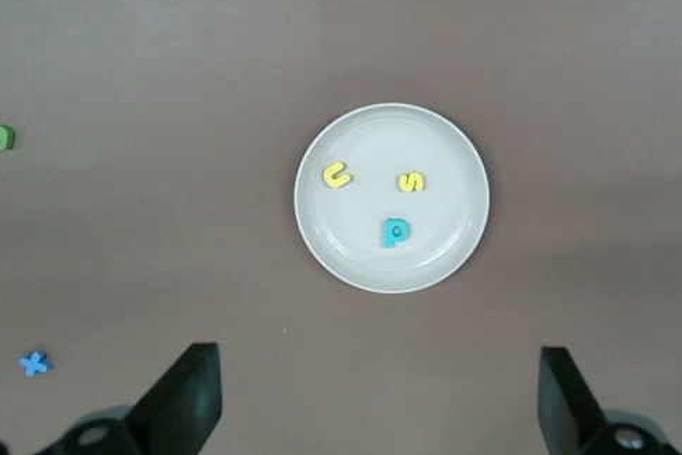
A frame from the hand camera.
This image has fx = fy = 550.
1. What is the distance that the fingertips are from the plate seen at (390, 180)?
40.5 cm
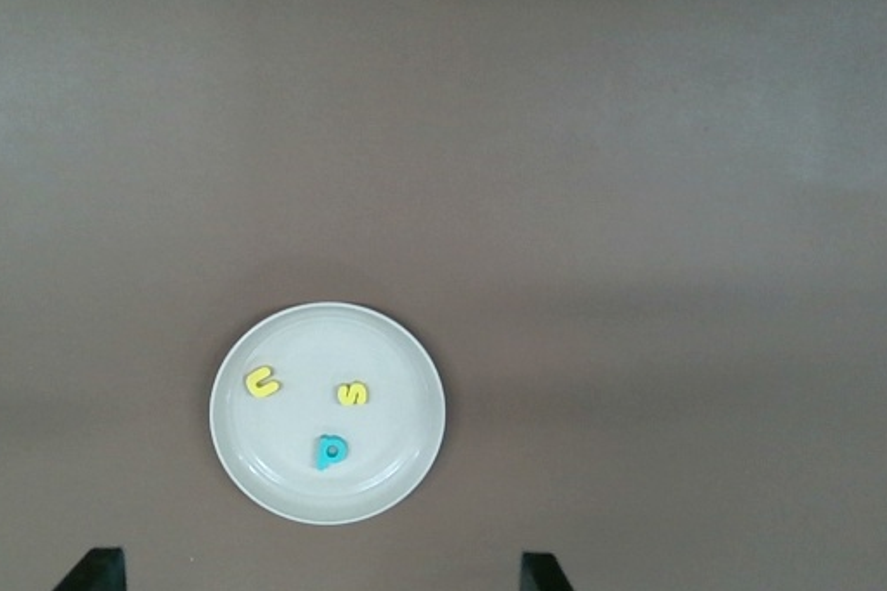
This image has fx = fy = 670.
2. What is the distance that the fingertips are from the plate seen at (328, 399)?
41.7 cm
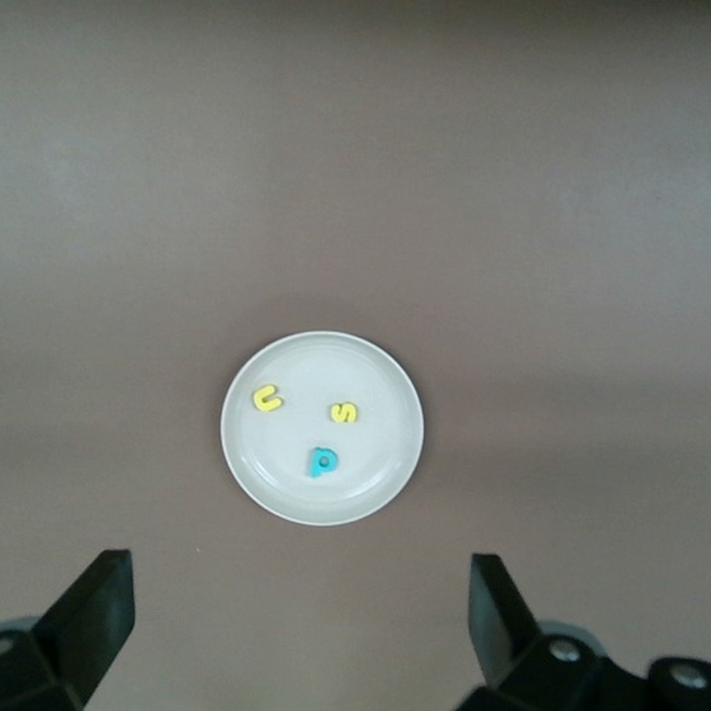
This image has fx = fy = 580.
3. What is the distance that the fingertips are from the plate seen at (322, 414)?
41.3 cm
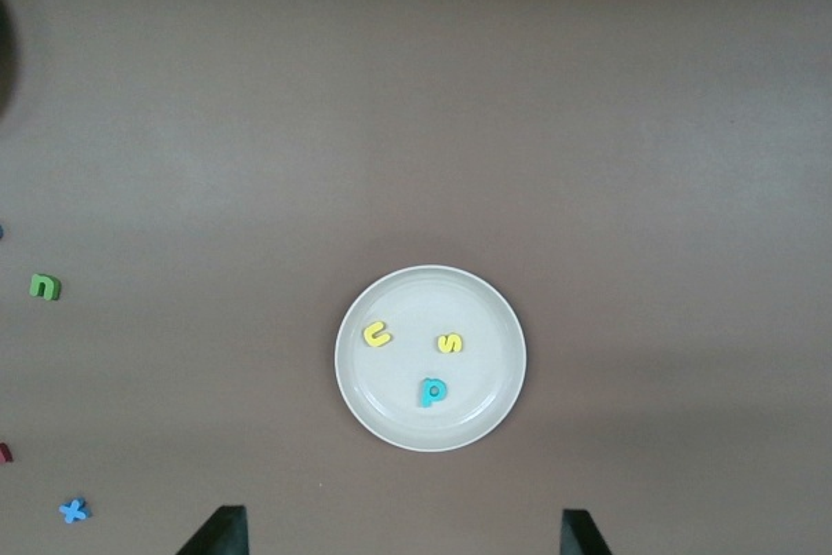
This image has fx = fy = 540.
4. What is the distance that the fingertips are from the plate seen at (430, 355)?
40.6 cm
